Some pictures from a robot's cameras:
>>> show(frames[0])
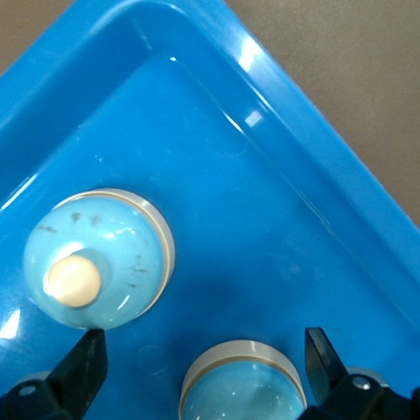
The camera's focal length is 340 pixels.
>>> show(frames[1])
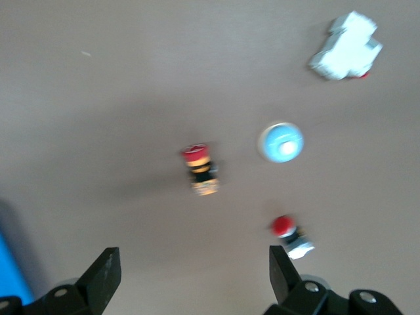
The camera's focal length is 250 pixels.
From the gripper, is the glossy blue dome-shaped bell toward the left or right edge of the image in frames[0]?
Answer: left
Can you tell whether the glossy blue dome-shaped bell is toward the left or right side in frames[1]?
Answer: right
